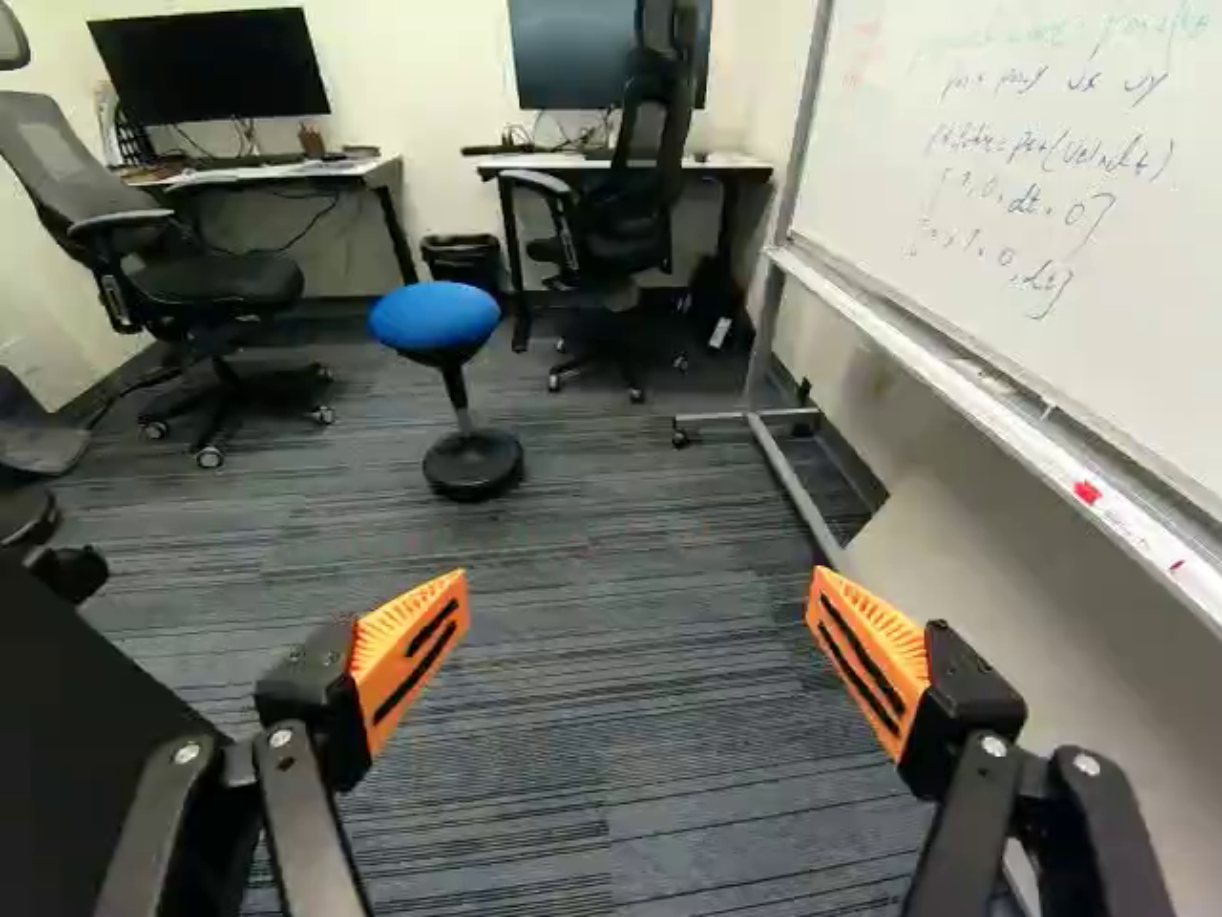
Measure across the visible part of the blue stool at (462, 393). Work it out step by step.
True span ≈ 61.9 cm
Opposite edges: (421, 282), (499, 492)
Apparent span = √((499 − 421)² + (492 − 282)²) = 224 px
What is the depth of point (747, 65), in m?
2.128
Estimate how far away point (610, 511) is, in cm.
142.9
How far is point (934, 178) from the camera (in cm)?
74.8
